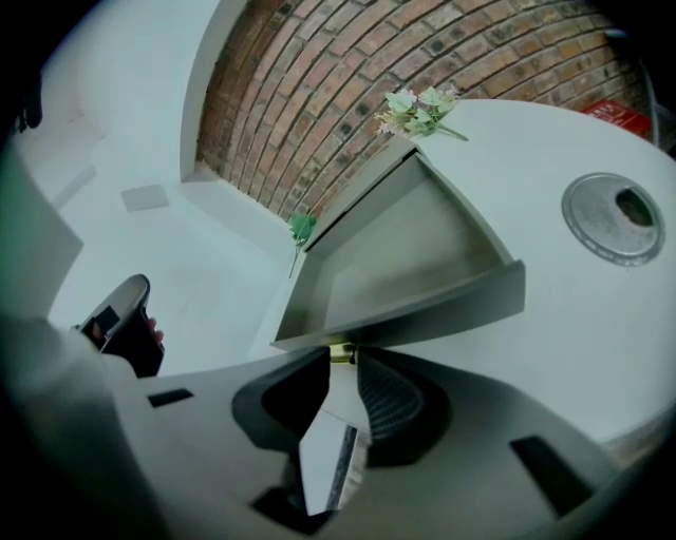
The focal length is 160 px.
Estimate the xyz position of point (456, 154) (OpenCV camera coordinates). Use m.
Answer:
(0.146, -0.147, 0.154)

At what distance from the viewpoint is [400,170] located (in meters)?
0.151

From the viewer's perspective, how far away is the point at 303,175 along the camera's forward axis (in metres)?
0.556

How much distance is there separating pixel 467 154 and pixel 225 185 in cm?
91.8

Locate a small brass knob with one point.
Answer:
(341,351)

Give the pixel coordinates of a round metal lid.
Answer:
(614, 216)

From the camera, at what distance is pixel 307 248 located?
0.282 meters

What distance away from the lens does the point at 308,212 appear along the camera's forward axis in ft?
2.267

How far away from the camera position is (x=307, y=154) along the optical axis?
1.605 feet

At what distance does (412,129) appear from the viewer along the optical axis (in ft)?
0.902

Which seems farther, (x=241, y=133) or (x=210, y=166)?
(x=210, y=166)

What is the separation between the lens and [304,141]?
0.455 meters

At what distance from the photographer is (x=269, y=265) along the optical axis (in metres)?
0.665

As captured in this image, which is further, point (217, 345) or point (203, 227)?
point (203, 227)

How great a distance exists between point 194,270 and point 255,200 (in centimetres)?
42.9

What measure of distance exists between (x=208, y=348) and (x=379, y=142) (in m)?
0.980

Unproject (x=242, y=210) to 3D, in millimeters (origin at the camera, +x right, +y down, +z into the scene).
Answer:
(-477, -271, 652)

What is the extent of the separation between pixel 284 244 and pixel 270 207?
0.196 meters

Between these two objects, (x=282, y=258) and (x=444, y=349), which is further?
(x=282, y=258)
